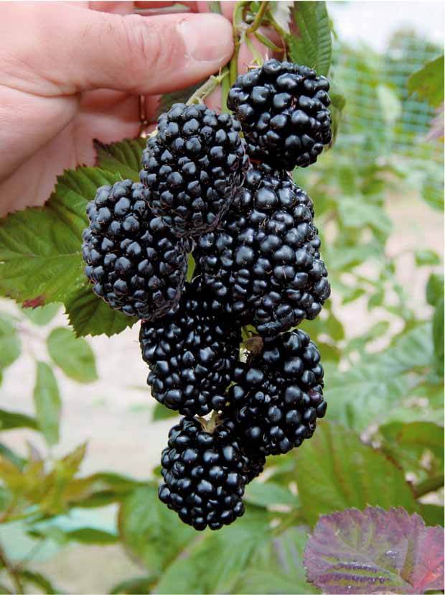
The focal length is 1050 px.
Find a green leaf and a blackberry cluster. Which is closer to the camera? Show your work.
Green leaf: pixel (346, 475), depth ≈ 41.8 cm
Blackberry cluster: pixel (226, 282), depth ≈ 30.9 cm
Depths: 30.9 < 41.8
Closer: blackberry cluster
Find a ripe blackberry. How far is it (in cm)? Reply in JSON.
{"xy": [266, 254], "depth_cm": 30.5}
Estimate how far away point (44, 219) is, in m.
0.372
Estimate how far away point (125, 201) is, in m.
0.317
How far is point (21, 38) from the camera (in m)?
0.405
